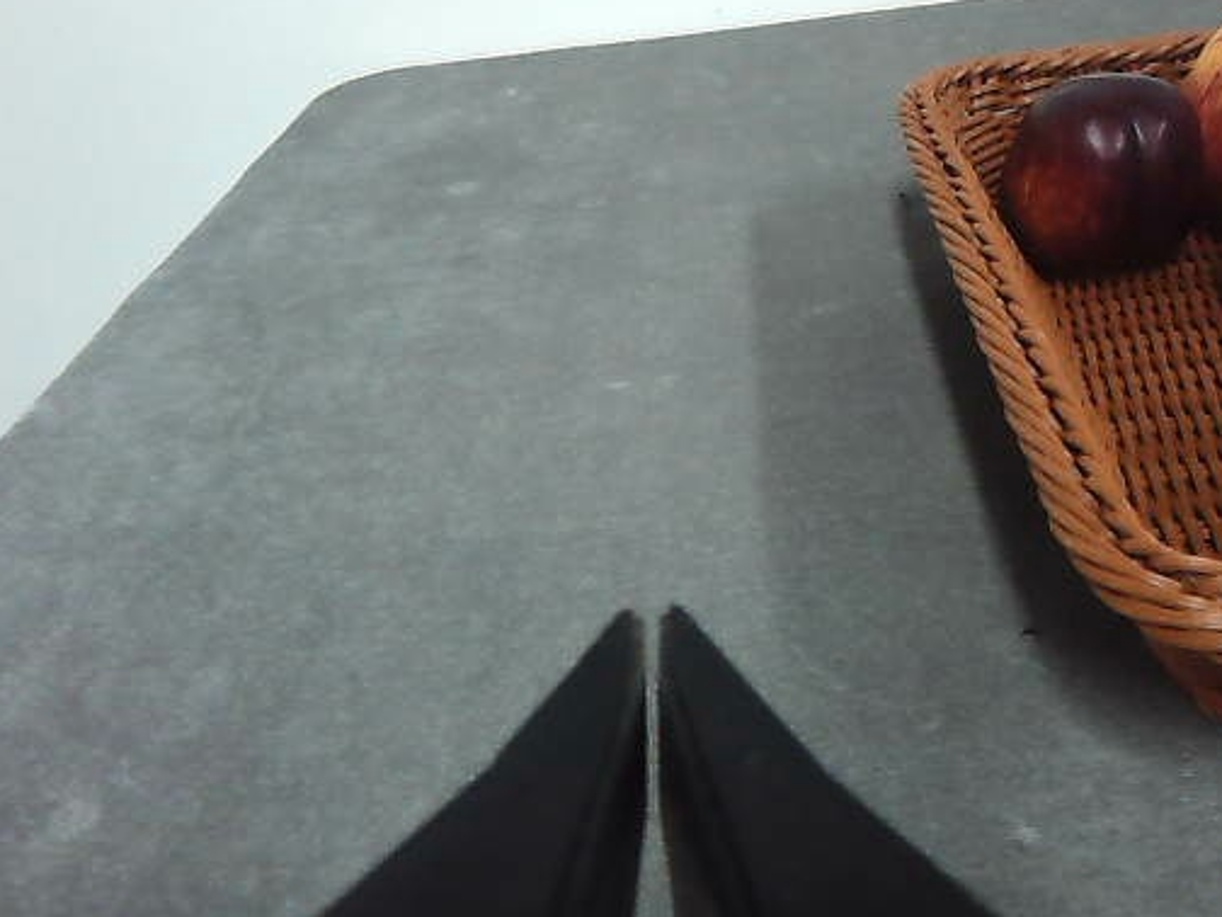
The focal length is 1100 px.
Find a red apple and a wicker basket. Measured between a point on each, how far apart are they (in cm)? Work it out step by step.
Red apple: at (1101, 171), depth ≈ 34.1 cm
Wicker basket: at (1165, 406), depth ≈ 31.0 cm
Offset in the image plane ≈ 7.2 cm
Depth offset = 34.1 - 31.0 = 3.1 cm
Total distance = √(offset in the image plane² + depth offset²) = √(7.2² + 3.1²) = 7.8 cm
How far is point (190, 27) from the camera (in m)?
0.716
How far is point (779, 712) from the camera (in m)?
0.254
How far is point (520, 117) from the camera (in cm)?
62.9
